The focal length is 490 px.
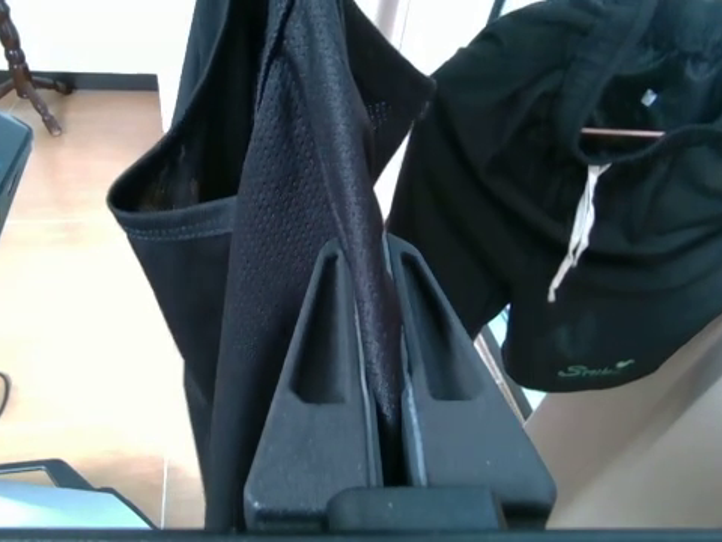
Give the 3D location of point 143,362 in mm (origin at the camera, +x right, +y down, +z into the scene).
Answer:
(-555, 231, 1191)

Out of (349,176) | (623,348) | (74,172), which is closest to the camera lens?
(349,176)

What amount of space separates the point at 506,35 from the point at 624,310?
0.363 m

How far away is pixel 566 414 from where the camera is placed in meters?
1.012

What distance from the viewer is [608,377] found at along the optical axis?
2.200ft

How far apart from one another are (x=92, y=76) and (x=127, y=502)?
71.80 inches

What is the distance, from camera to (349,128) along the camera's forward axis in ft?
0.364

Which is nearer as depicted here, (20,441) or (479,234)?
(479,234)

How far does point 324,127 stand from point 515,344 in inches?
23.44

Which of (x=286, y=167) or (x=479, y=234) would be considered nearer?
(x=286, y=167)

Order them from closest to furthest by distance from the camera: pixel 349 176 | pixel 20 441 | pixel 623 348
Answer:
pixel 349 176 < pixel 623 348 < pixel 20 441

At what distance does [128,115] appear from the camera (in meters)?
1.924

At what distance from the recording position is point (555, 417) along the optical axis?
105.1 cm

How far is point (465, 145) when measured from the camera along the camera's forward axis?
460mm

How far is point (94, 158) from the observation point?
1.701 metres

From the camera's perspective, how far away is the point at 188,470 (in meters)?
1.032

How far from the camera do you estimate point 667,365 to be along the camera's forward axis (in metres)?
0.746

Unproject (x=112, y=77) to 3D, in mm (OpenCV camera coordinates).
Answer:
(-1053, -817, 1960)

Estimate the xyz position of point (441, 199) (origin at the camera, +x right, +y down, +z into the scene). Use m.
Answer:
(0.082, -0.075, 0.515)

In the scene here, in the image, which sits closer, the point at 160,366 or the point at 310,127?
the point at 310,127

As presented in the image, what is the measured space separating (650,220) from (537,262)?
120 millimetres

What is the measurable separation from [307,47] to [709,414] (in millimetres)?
814
